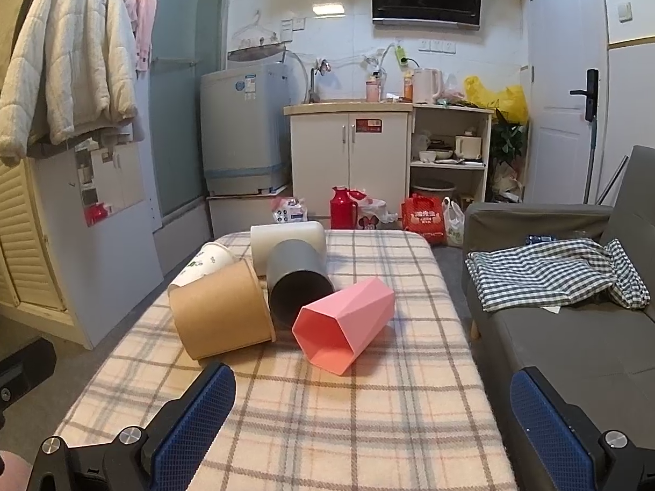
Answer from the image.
### From the camera's view, is the claim 'the pink hexagonal cup at column 334, row 330 is not right of the white cup at column 214, row 257' mistaken?
yes

### If a person described the white cup at column 214, row 257 as being to the left of the pink hexagonal cup at column 334, row 330 here, did they get it right?
yes

